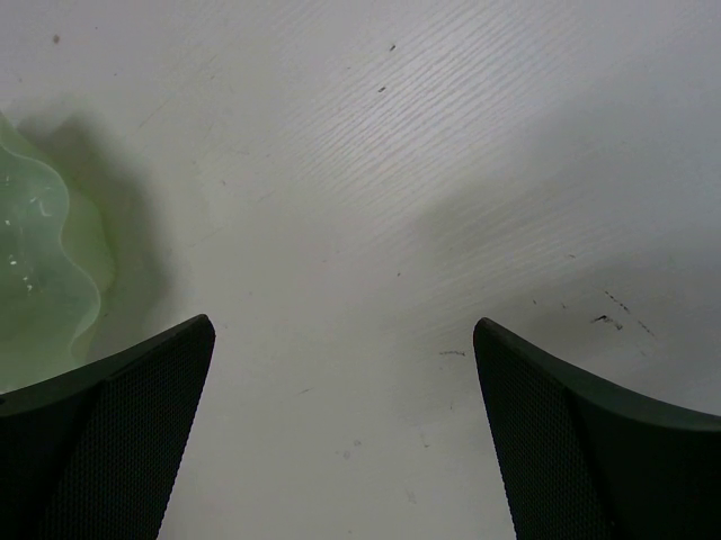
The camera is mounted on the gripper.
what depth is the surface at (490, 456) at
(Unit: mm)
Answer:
276
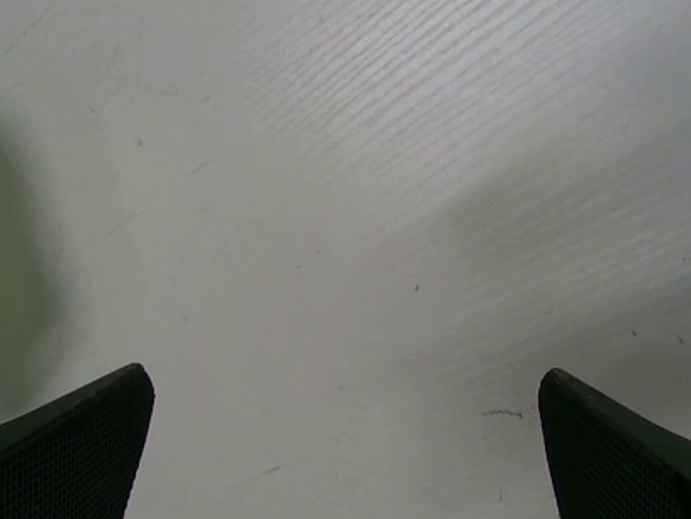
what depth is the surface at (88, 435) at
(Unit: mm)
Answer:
117
